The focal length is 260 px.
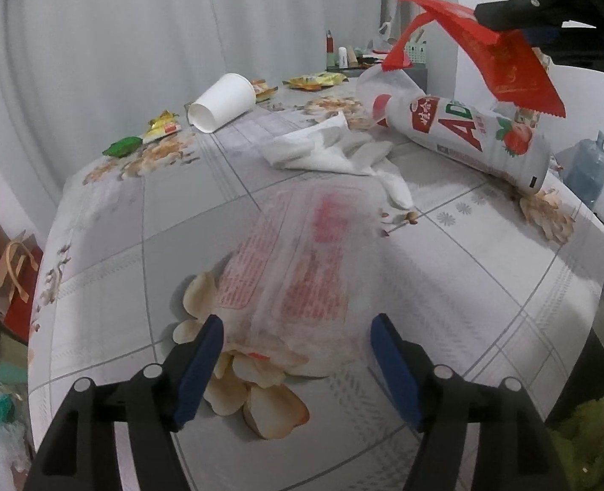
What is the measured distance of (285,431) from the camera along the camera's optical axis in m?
0.09

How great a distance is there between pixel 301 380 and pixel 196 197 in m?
0.18

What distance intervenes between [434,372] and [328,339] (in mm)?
61

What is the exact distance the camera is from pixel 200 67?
0.79 meters

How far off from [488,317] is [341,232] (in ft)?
0.35

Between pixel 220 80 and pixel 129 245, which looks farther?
pixel 220 80

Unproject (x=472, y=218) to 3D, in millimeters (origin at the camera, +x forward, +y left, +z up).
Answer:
(169, -131, 22)

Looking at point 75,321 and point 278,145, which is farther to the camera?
point 278,145

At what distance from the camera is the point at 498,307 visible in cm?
11.8

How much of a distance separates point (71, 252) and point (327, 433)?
0.28 meters

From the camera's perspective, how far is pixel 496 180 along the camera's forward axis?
202mm

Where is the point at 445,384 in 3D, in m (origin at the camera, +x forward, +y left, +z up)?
(0.063, -0.044, -0.042)

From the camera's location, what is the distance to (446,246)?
0.504 ft

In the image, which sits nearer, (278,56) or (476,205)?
(476,205)

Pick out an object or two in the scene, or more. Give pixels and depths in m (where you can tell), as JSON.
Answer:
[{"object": "tipped white paper cup", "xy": [222, 102], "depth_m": 0.320}, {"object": "blue water jug", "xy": [589, 170]}, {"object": "clear plastic bag", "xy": [307, 268]}]

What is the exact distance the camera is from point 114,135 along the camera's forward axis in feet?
2.50

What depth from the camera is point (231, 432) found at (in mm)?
92

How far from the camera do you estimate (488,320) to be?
0.377 feet
